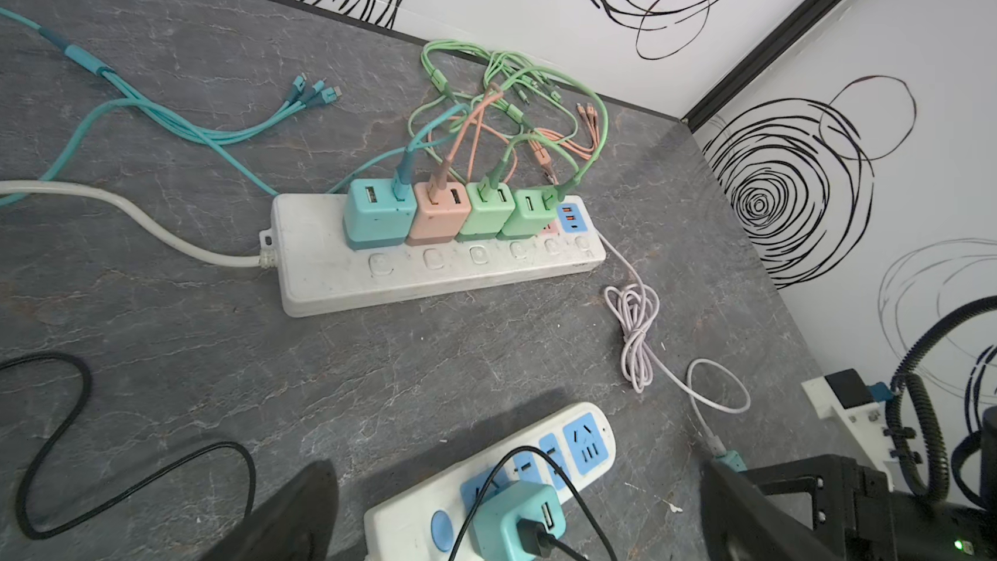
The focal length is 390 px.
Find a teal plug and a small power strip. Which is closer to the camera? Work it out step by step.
Teal plug: pixel (528, 500), depth ≈ 21.7 cm
Small power strip: pixel (333, 278), depth ≈ 26.4 cm
Depths: 21.7 < 26.4
Closer: teal plug
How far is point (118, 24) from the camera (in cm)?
30.1
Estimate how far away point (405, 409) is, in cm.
27.9
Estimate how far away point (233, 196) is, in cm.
28.6
